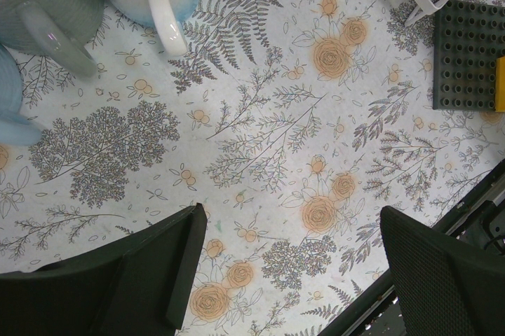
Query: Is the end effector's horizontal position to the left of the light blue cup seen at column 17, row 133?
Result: no
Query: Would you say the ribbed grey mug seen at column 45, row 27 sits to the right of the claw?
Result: no
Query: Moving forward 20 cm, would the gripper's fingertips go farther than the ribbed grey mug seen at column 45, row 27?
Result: yes
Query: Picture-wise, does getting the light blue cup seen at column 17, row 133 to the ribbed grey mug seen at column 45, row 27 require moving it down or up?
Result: up
